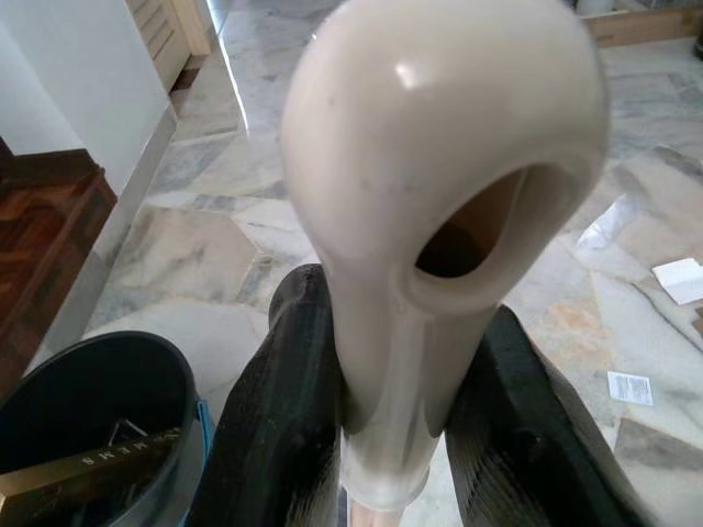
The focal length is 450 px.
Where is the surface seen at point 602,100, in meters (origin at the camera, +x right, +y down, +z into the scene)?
(0.035, -0.023, 0.062)

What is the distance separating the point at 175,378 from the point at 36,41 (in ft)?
2.891

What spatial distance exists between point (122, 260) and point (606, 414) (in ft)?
3.829

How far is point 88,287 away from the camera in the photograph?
1068mm

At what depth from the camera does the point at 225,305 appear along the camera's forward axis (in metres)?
1.032

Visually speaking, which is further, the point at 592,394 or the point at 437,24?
the point at 592,394

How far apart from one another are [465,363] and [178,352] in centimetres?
61.7

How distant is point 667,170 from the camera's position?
3.934 feet

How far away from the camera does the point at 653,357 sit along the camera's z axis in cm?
84.0

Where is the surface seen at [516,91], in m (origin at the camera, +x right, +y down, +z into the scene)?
(0.020, -0.021, 0.055)

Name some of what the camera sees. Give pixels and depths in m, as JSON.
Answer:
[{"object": "cream broom handle", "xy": [439, 166], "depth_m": 0.058}]

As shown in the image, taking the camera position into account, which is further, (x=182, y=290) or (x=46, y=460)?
(x=182, y=290)

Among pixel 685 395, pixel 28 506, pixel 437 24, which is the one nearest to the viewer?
pixel 437 24

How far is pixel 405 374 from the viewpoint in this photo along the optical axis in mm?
63

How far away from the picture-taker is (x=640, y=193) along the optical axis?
1.144 meters

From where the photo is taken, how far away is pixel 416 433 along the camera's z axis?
7.8 centimetres

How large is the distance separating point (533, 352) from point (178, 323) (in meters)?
1.033

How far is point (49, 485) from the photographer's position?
1.820ft
